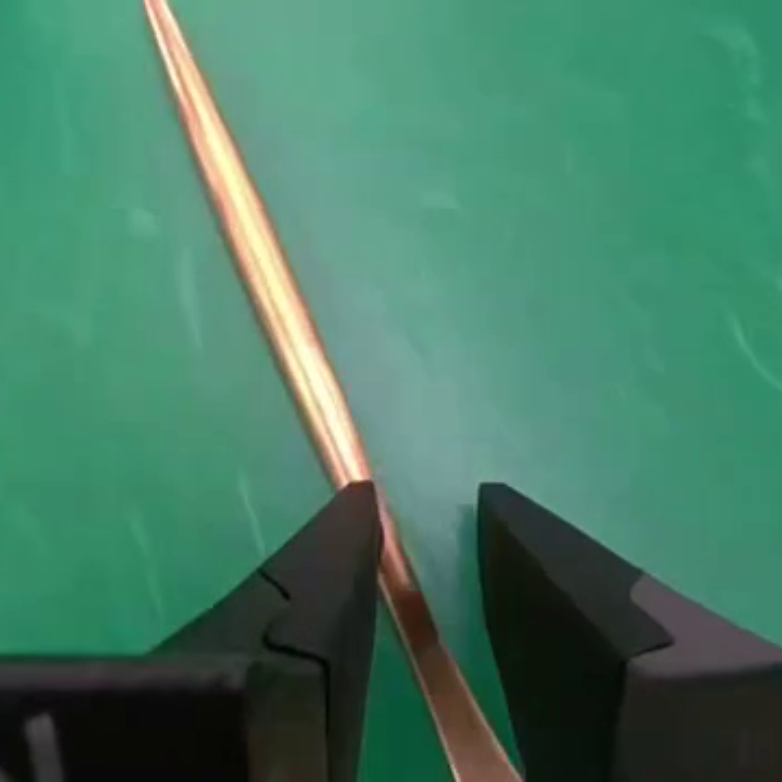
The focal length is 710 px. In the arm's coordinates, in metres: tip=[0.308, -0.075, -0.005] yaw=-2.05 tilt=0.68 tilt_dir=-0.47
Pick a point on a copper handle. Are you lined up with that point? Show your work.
Copper handle: at (392, 570)
Going straight down, the gripper lands at: (431, 513)
Gap right in the picture: about -0.007 m
Gap up in the picture: about -0.009 m
Picture right, in the arm's axes = (cos(yaw), sin(yaw)) = (cos(-2.05), sin(-2.05)) = (-0.461, -0.887)
Picture up, in the arm's axes = (-sin(yaw), cos(yaw)) = (0.887, -0.461)
Move = gap right * picture right + gap up * picture up = -0.007 * (-0.461, -0.887) + (-0.009) * (0.887, -0.461) = (-0.005, 0.010) m
Target = tip + move = (0.308, -0.075) + (-0.005, 0.010) = (0.303, -0.065) m
Length of the move = sqrt((-0.005)^2 + 0.010^2) = 0.011 m
Lined up (within 0.02 m)? 0.011 < 0.02, so yes
